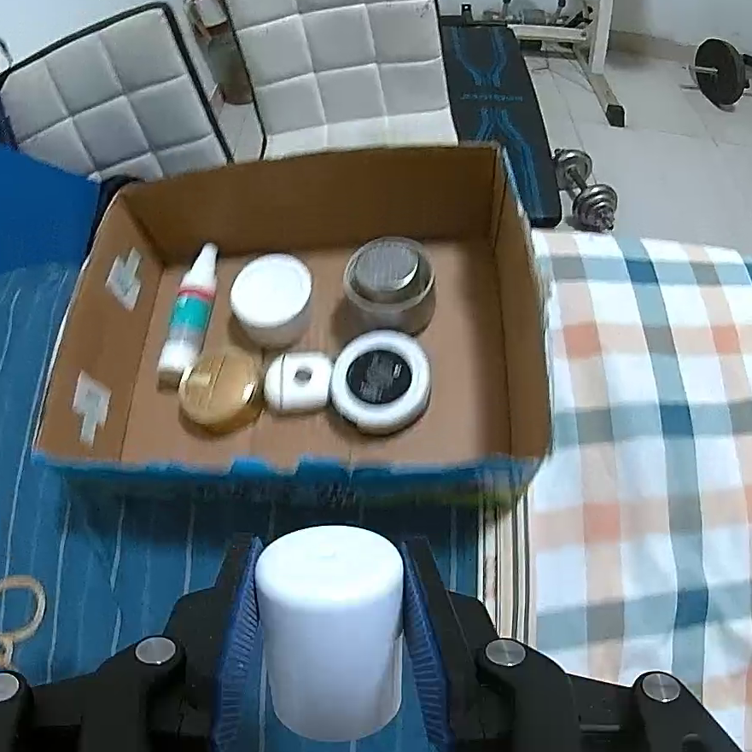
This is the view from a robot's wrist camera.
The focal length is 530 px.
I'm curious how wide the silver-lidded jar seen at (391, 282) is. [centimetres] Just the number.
6.7
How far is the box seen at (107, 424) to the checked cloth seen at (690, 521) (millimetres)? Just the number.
465
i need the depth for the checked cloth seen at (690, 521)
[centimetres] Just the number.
31.7
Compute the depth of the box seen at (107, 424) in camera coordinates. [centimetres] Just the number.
40.9
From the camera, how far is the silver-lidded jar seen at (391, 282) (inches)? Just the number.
14.6
